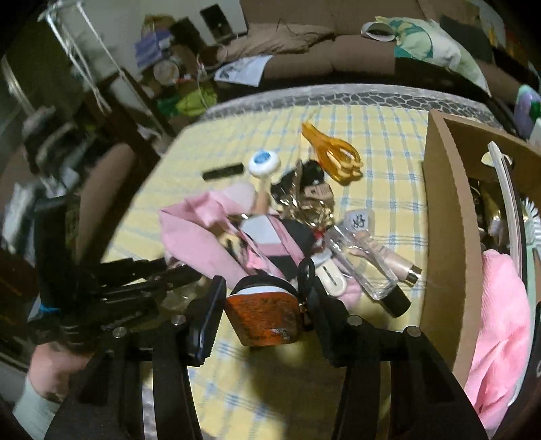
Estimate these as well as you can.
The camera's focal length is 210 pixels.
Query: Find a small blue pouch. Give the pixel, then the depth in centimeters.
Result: Not found.
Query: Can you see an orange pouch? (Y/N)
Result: Y.
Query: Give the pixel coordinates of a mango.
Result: Not visible.
